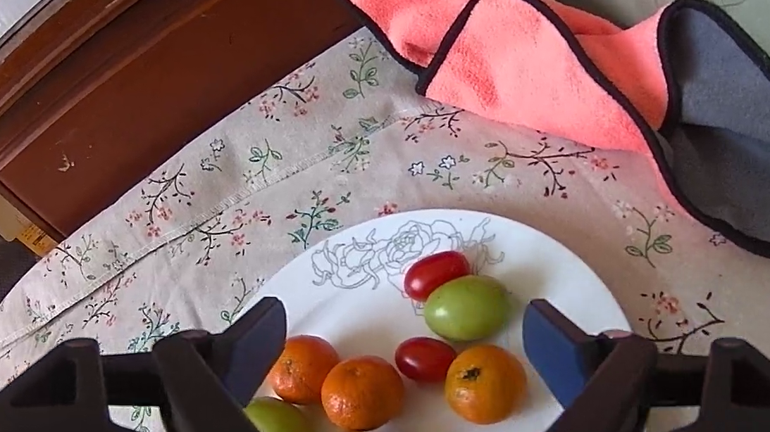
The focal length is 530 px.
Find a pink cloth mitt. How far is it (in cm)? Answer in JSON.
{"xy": [521, 62], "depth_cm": 30.9}
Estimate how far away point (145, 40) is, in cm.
31.7
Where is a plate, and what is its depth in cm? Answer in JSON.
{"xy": [354, 310], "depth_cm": 26.1}
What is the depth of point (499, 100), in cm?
32.5
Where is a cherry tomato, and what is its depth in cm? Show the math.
Position in the image: (424, 358)
Opposite edges: (411, 380), (433, 338)
Span in the image = √((433 − 411)² + (380 − 338)²) = 47 px
Physical span ≈ 2.0 cm
Distance from the camera = focal length × physical span ÷ span in the image = 530 × 2.0 ÷ 47 = 22.6 cm
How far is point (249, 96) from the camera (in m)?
0.372
